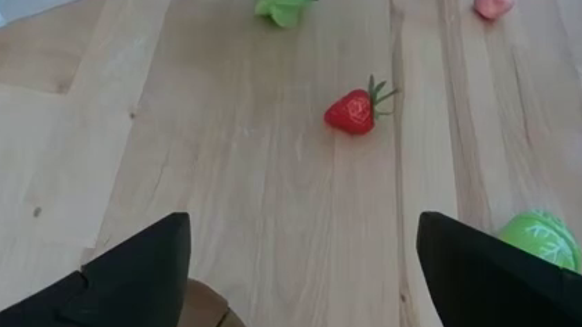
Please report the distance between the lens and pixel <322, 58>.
Looks like 36.1 centimetres.
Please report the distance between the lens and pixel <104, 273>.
Looks like 7.1 centimetres.
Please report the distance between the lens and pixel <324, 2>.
Looks like 39.2 centimetres.
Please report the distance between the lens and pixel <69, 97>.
Looks like 29.1 centimetres.
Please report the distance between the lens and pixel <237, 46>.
Looks like 34.6 centimetres.
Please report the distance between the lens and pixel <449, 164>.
Looks like 34.4 centimetres.
